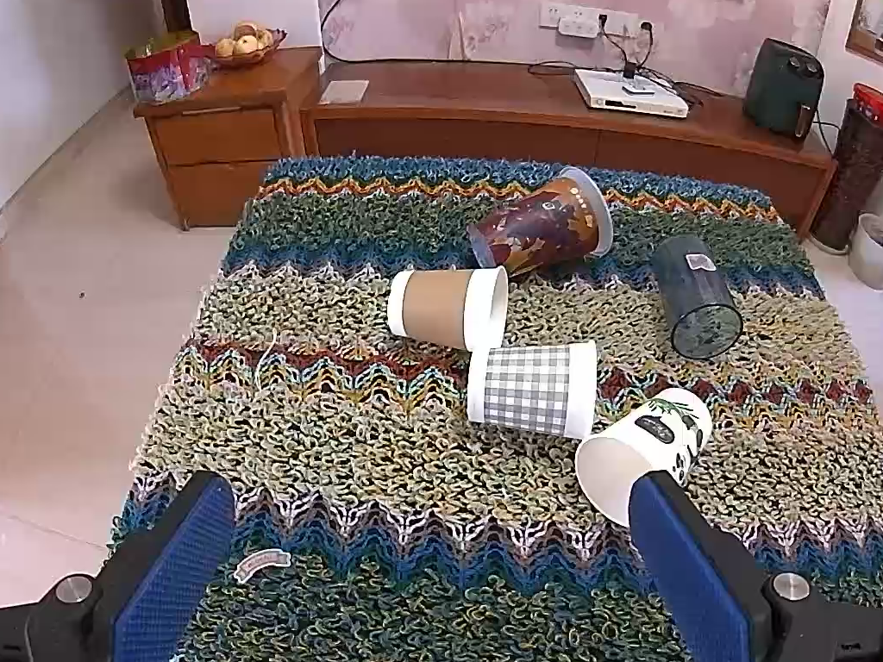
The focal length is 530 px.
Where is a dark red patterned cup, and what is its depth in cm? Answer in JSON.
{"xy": [541, 230], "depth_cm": 45.1}
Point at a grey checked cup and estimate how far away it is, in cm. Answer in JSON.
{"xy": [533, 390], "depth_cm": 34.1}
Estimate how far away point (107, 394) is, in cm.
120.4
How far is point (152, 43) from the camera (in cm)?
123.9
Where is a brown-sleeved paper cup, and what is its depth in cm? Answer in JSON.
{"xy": [447, 308], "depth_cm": 39.3}
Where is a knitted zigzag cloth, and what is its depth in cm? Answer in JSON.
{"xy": [391, 583], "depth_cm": 30.7}
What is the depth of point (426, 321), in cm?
40.2
